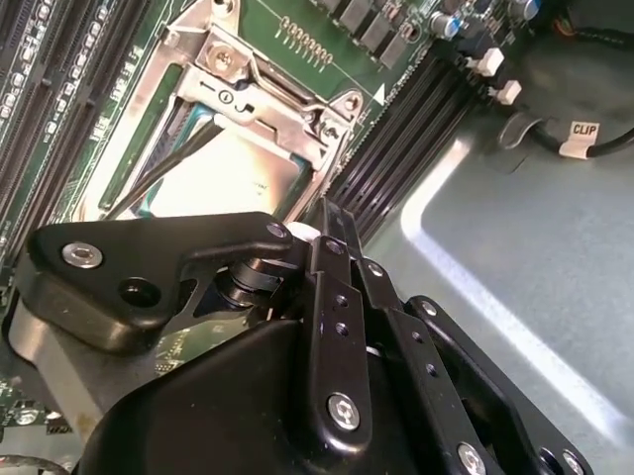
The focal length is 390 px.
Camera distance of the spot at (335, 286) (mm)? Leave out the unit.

97

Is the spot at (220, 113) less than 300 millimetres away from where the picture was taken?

Yes

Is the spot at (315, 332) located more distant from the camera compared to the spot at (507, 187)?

No

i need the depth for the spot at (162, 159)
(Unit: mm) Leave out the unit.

121

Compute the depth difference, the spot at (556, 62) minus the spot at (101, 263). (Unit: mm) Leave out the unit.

89

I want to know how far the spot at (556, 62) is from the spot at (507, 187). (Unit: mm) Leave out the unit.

54

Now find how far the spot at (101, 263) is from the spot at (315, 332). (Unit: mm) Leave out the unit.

42

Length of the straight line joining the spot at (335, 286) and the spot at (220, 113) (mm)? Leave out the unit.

63

